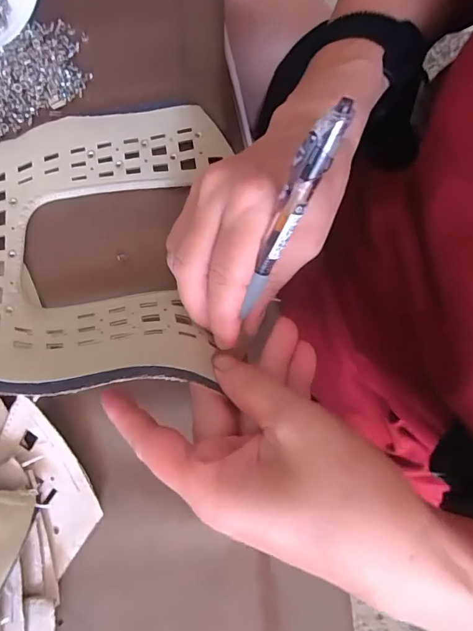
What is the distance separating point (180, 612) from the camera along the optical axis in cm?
23.1

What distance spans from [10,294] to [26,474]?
0.100 meters

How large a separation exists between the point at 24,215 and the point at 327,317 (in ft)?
0.806

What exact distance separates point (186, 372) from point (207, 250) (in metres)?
0.062

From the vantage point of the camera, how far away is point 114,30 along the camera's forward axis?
279 millimetres

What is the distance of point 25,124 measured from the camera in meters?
0.252

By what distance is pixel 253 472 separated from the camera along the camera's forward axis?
0.182 meters

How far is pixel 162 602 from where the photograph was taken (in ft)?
0.751

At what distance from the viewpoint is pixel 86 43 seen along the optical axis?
0.271 metres

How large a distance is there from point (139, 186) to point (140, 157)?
20 mm

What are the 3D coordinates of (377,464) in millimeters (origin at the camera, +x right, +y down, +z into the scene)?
(47, 52, 179)

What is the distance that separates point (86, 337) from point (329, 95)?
193 millimetres

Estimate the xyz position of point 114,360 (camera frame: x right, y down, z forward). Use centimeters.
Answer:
(-6.6, 2.0, 20.5)

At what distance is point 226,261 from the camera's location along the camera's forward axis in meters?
0.199

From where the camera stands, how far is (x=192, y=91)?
0.272m

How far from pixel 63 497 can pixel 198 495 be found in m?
0.087

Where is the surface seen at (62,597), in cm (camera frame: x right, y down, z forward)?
(-9.6, 14.3, 21.8)

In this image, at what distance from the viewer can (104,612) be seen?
0.223m
